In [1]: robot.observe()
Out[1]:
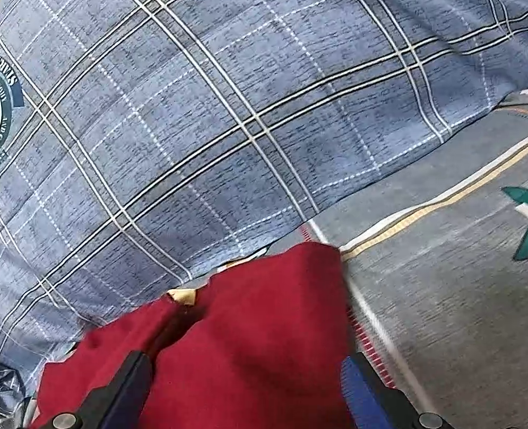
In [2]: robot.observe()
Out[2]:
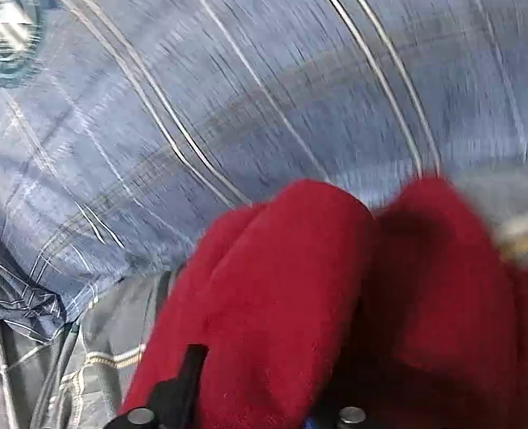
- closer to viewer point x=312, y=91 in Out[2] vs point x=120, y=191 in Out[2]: point x=312, y=91 in Out[2]
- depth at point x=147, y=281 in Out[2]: 0.331 metres
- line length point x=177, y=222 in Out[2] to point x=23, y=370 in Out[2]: 0.379 metres
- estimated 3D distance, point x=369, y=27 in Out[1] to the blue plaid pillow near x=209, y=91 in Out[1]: 0.145 metres
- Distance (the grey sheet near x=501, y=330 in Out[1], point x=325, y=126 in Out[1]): 0.201 metres
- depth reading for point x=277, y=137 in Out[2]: 0.216 metres
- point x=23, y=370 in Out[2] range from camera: 0.363 metres
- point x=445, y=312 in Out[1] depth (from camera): 0.145 metres
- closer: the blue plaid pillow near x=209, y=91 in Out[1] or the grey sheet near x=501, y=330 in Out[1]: the grey sheet
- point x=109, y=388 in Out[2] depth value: 0.251 metres
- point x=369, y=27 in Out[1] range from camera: 0.228 metres
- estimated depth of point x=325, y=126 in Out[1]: 0.264 metres
